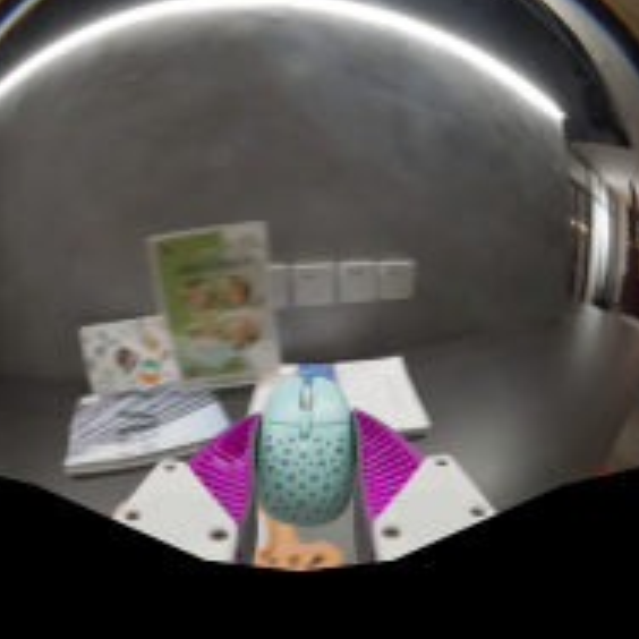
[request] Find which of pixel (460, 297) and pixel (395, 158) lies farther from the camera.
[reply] Probably pixel (460, 297).
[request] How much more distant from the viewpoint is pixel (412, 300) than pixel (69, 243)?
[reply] My estimate is 0.276 m.
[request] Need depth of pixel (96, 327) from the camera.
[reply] Roughly 0.499 m from the viewpoint.
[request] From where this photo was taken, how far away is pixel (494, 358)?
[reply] About 0.699 m.
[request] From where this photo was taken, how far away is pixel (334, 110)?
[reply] The camera is 0.530 m from pixel (334, 110).
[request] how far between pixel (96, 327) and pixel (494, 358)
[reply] Estimated: 0.967 m.
